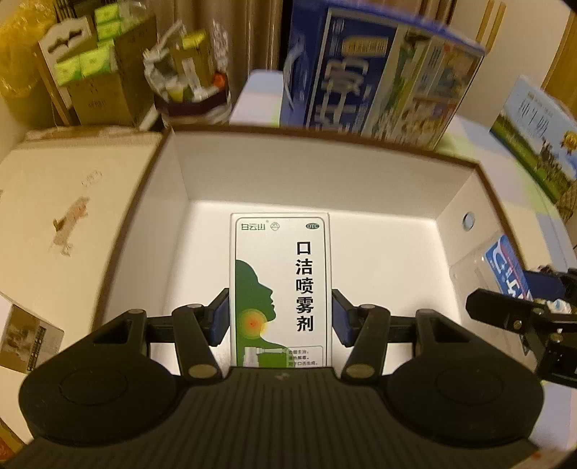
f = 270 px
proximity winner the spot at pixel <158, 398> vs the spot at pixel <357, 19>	spot at pixel <158, 398>
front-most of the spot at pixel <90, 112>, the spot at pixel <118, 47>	spot at pixel <118, 47>
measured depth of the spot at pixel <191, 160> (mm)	258
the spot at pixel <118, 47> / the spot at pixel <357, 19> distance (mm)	837
